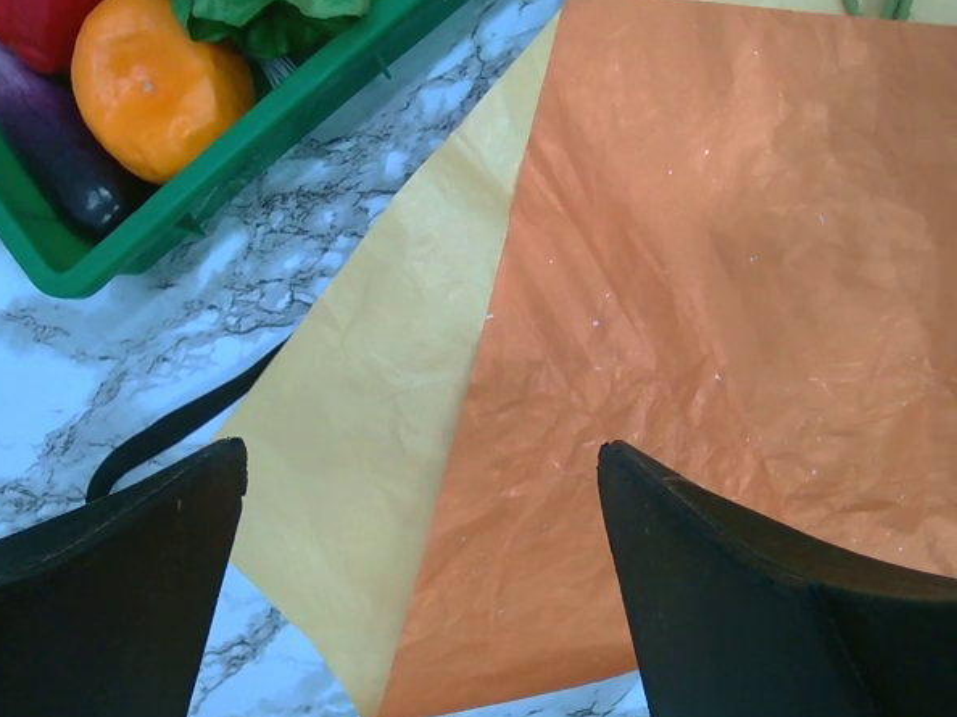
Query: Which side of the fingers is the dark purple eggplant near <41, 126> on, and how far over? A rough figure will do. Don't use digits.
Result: Left: nineteen centimetres
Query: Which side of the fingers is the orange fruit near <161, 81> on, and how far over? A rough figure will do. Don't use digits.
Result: Left: twelve centimetres
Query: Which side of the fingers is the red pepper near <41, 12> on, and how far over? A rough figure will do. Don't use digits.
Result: Left: seventeen centimetres
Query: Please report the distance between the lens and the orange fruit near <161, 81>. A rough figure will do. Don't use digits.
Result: Twenty-eight centimetres
